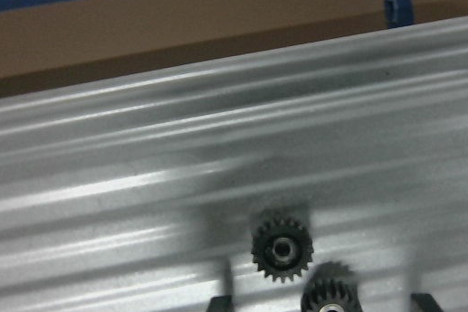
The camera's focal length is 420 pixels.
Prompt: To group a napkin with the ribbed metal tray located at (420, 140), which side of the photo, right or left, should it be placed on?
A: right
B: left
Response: A

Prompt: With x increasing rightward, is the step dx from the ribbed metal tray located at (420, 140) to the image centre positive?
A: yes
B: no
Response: B

